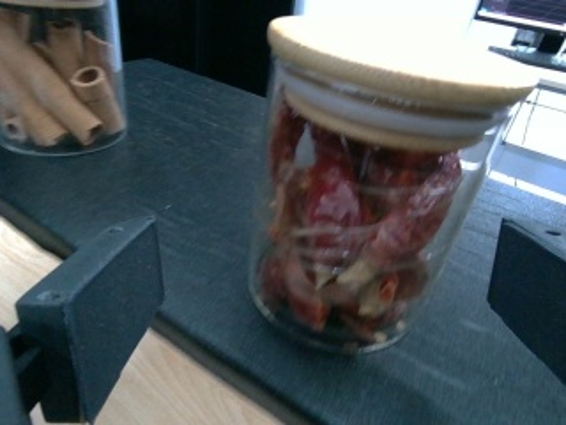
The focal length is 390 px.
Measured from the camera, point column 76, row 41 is 7.1 inches away.
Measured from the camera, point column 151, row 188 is 7.2 inches away.
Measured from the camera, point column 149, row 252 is 3.5 inches away.
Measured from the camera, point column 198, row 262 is 5.7 inches away.
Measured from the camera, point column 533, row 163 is 62.0 inches away.
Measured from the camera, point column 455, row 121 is 3.2 inches away.
